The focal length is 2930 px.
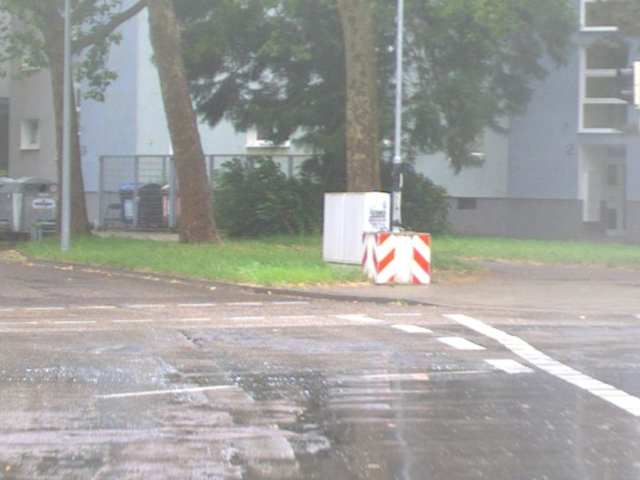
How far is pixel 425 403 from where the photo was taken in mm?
42950

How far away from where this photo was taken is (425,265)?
42.8 m

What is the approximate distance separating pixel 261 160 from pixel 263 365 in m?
50.8

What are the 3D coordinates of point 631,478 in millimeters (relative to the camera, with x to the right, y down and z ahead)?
(1595, 1218, 14968)

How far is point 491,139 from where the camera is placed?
244 feet

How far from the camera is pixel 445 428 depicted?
43.0 metres

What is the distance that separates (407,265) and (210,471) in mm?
27665

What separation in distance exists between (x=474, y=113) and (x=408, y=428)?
29077 mm

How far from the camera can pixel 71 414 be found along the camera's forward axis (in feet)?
63.0

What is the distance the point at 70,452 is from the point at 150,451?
19.3 inches

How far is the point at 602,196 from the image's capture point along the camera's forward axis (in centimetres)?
7967

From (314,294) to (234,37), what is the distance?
27.3 meters

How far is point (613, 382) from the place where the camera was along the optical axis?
73.2ft

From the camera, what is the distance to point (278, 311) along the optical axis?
3575cm

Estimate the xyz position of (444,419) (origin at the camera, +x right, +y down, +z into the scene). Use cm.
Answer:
(183, 262, 4299)

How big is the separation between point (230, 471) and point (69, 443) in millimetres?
1902

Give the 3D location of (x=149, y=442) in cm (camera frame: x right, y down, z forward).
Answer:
(-97, 115, 1679)

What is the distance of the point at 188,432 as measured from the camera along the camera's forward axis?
701 inches
